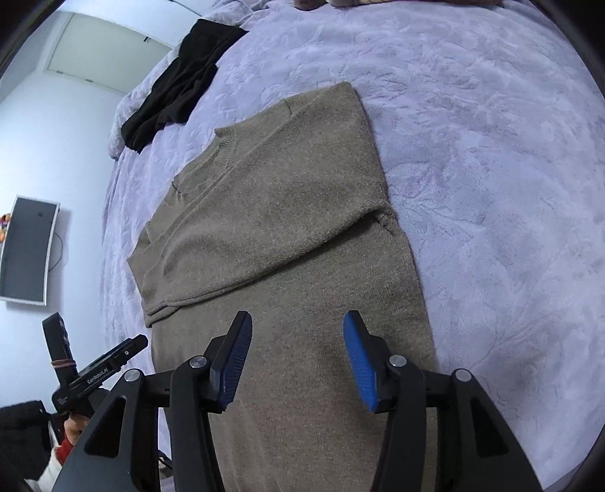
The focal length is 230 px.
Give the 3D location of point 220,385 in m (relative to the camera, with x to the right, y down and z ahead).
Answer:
(-0.025, 0.043, 0.066)

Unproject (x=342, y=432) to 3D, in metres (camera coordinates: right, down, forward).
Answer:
(0.037, 0.140, 0.143)

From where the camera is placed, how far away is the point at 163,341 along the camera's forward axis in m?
0.305

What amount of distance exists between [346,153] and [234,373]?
182mm

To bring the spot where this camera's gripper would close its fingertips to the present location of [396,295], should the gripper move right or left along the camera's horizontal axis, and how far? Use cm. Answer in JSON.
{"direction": "right", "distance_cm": 6.7}

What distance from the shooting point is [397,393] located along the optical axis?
0.061m

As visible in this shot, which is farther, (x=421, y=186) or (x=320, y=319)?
(x=320, y=319)

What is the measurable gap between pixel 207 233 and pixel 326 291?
0.170 metres

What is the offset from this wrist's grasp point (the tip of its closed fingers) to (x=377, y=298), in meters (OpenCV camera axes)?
(0.055, -0.007, 0.023)

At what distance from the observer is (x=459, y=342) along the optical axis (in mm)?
115

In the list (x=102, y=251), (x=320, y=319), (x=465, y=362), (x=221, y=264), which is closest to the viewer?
(x=465, y=362)

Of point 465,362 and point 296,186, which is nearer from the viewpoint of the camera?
point 465,362

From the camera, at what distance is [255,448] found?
0.606 ft

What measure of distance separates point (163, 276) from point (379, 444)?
14.05 inches

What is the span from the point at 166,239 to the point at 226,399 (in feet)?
1.106

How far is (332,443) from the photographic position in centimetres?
14.3

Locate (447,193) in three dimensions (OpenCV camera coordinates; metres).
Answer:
(0.108, -0.044, 0.134)

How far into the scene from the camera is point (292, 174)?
0.695 ft

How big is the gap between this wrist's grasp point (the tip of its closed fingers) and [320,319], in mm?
51

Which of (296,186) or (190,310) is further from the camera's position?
(190,310)

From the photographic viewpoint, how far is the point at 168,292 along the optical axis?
308 mm

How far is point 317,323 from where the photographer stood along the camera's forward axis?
0.176 meters

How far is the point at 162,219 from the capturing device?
1.158 feet

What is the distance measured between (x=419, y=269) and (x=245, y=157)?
21.9 cm

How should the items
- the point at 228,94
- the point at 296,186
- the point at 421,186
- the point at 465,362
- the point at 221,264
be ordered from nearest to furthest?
1. the point at 465,362
2. the point at 421,186
3. the point at 296,186
4. the point at 221,264
5. the point at 228,94

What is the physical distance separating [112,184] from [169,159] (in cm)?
67.6

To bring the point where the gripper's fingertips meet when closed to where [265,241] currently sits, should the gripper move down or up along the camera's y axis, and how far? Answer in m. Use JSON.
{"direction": "up", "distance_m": 0.050}
